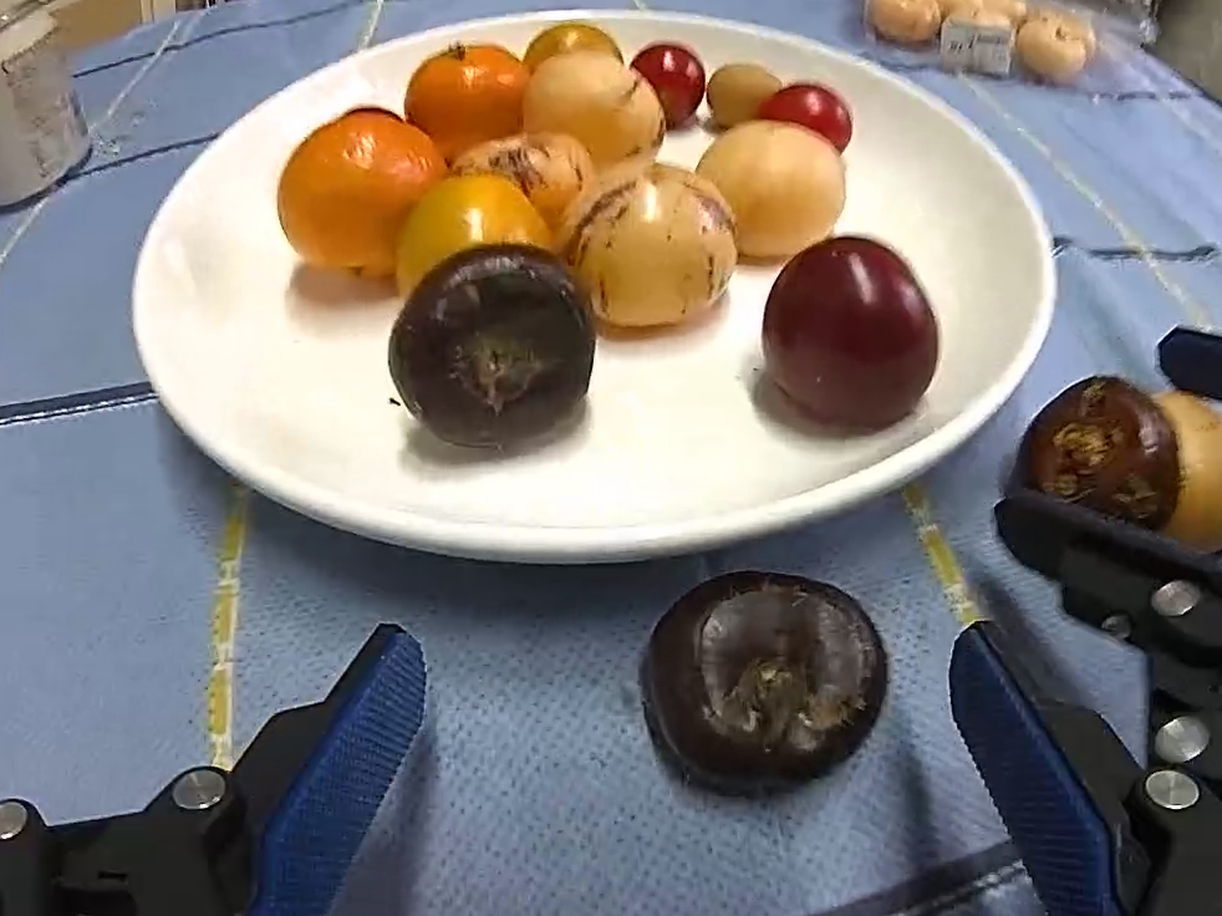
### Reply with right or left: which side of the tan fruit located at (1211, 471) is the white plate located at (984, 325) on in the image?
left

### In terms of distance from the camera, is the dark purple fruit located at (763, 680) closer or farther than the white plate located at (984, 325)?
closer

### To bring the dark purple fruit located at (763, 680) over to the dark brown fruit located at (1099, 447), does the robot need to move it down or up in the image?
up

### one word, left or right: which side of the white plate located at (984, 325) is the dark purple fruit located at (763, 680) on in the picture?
left

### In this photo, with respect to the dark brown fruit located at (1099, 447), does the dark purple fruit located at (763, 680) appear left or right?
left

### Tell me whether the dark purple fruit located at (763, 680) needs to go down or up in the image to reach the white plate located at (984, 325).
up

